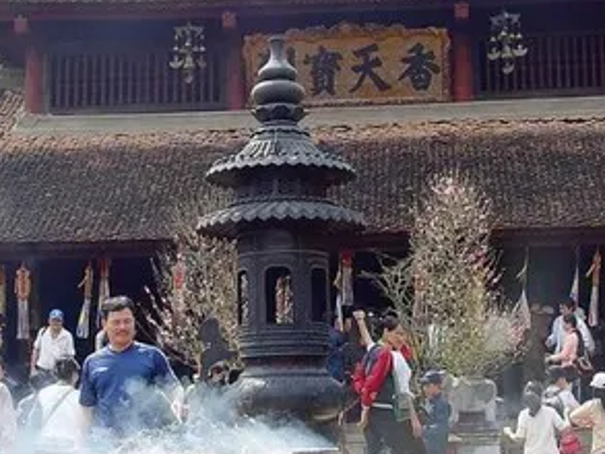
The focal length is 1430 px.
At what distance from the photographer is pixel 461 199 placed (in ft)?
63.3

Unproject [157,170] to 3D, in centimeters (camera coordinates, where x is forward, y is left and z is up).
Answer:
(2126, 216, 85)

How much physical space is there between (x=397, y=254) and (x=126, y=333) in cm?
1401

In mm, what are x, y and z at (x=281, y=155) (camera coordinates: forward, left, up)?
(8608, 125, 431)

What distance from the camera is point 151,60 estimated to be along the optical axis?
904 inches

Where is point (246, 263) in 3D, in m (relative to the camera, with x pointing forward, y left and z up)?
(8.80, 0.34, -0.22)

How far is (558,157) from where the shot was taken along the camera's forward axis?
21003mm

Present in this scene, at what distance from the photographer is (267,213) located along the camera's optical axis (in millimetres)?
8561

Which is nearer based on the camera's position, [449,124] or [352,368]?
[352,368]

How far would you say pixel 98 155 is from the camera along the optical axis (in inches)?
862

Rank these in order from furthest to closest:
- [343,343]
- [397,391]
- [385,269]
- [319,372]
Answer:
[385,269], [343,343], [397,391], [319,372]

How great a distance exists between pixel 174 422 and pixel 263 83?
2777 millimetres

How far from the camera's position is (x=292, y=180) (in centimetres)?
875

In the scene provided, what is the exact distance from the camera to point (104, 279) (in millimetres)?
20449

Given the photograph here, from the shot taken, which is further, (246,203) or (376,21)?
(376,21)

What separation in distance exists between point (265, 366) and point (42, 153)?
14.2 metres

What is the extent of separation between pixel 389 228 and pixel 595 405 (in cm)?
723

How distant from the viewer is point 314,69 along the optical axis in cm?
2256

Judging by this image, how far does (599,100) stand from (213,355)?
1075cm

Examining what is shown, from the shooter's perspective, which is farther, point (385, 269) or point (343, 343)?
point (385, 269)

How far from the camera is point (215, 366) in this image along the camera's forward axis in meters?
13.2

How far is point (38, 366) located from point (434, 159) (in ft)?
26.5

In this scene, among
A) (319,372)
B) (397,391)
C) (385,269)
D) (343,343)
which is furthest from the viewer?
(385,269)
